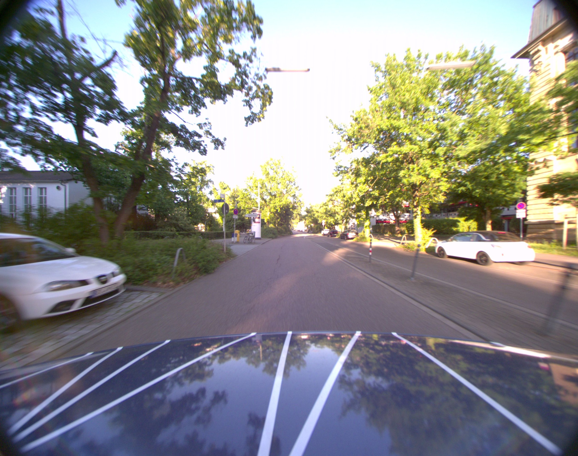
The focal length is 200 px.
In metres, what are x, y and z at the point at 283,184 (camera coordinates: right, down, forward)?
(-1.17, -8.55, 37.51)

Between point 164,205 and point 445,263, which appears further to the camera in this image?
point 164,205

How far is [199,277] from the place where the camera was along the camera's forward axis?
6.90m

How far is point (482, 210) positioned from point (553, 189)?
5060mm

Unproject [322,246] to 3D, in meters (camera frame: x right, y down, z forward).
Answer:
(2.83, 1.44, 18.00)

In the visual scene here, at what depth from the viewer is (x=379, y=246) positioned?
1916 centimetres

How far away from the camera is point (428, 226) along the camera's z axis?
26.6 metres

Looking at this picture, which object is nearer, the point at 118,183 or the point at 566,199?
the point at 566,199

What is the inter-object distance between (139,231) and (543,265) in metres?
29.7

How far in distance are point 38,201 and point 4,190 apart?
403 cm

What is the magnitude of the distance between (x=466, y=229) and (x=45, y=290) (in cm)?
3281

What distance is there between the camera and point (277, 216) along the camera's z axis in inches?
1949

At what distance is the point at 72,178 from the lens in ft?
64.4

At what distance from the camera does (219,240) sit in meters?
25.3

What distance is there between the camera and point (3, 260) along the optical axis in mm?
4164

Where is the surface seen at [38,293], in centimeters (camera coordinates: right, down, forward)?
(-375, 95, 303)

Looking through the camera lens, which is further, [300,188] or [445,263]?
[300,188]

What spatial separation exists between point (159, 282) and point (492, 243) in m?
12.4

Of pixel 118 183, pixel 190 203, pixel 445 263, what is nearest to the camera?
pixel 445 263

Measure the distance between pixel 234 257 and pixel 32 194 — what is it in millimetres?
29203

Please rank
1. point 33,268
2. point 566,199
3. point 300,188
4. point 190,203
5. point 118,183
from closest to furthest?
point 33,268
point 566,199
point 118,183
point 190,203
point 300,188

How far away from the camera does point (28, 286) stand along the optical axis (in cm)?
308

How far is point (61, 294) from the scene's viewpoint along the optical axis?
323 cm
